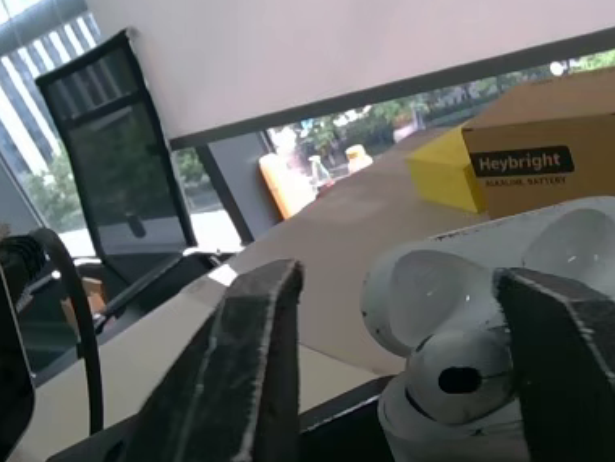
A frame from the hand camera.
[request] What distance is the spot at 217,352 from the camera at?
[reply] Around 72 millimeters.
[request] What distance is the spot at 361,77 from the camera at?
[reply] Around 996 millimeters.
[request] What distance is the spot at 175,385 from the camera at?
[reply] Around 69 millimeters.
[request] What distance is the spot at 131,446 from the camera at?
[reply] Around 62 millimeters.
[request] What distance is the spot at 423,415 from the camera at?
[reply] Around 101 millimeters.
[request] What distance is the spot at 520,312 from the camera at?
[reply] Around 86 millimeters.
